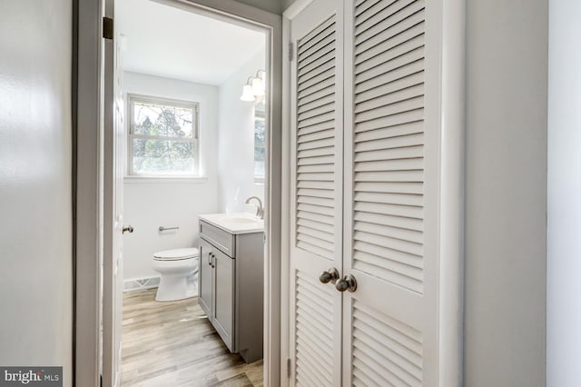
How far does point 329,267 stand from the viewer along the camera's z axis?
1.21 metres

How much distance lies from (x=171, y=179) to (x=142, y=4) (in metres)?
1.91

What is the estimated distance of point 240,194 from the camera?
127 inches

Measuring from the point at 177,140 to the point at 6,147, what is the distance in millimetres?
3352

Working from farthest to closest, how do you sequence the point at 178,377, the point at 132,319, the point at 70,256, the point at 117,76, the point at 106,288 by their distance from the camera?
the point at 132,319
the point at 178,377
the point at 117,76
the point at 106,288
the point at 70,256

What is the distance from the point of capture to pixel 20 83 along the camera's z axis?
52cm

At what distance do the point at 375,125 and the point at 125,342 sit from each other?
2.39 m

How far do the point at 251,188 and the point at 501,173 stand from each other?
245 cm

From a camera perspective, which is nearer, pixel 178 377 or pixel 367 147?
pixel 367 147

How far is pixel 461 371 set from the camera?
80cm

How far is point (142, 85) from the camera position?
11.2 feet

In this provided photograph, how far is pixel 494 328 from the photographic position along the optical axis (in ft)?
2.38

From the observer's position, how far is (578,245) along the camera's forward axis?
62 centimetres

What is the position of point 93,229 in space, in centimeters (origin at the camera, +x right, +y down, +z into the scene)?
(-73, 13, 109)

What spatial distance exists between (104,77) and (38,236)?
81 centimetres

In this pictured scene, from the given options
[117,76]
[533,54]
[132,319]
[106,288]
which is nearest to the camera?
[533,54]

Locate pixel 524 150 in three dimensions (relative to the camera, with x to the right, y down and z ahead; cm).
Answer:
(53, -10, 67)

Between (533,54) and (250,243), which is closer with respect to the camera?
(533,54)

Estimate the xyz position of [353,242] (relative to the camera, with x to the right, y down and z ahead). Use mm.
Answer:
(231, 178, 1086)

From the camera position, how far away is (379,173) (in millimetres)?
982

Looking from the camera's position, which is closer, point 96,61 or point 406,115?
point 406,115

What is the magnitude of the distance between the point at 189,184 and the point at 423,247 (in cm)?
328

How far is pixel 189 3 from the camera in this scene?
1300 mm
